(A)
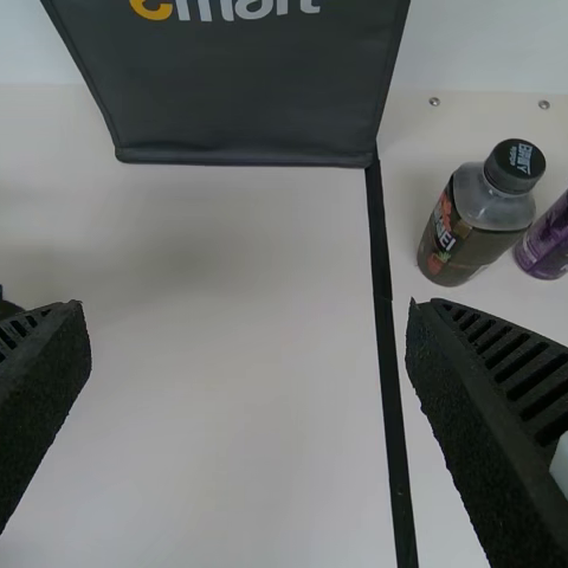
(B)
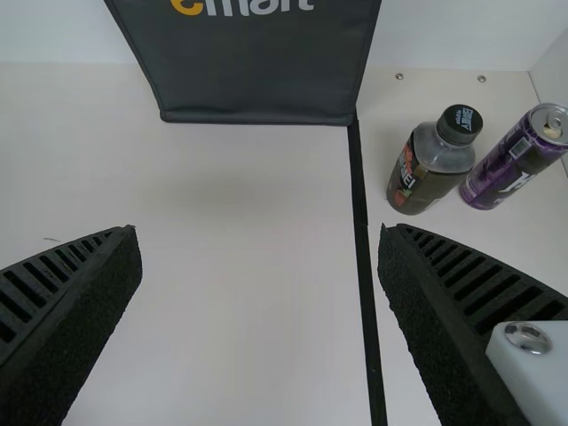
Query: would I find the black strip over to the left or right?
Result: Right.
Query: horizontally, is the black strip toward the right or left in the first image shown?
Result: Right.
